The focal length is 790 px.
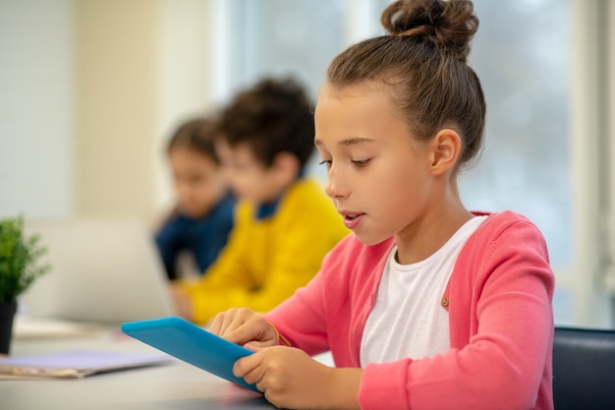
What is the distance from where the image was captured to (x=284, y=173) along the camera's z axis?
6.93 ft

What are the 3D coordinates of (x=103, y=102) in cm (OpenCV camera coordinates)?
(-103, -52, 401)

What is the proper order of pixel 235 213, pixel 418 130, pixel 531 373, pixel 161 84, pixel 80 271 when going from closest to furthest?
pixel 531 373, pixel 418 130, pixel 80 271, pixel 235 213, pixel 161 84

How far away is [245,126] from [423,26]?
1084 millimetres

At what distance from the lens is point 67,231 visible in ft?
6.34

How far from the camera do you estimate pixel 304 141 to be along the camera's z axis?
2.13 m

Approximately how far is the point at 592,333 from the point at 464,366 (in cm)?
36

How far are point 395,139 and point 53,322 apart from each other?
1.12 meters

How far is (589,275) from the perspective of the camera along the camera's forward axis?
2.45 m

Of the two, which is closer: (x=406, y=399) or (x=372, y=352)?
(x=406, y=399)

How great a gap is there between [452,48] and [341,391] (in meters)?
0.49

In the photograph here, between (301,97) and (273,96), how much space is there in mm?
78

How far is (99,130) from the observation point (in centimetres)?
402

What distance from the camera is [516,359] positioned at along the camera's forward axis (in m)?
0.78

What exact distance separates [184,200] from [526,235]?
185 cm

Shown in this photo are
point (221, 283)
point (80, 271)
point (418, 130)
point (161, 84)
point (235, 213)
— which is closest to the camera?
point (418, 130)

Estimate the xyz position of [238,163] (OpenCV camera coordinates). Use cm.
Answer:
(-19, -11, 214)

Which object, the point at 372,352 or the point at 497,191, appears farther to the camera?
the point at 497,191

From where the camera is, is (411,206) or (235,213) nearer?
(411,206)

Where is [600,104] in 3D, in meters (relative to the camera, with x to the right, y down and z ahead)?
(0.89, -0.30, 2.41)

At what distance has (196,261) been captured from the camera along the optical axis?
272 centimetres

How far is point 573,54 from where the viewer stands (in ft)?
7.99

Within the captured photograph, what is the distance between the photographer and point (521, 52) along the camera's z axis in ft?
9.02
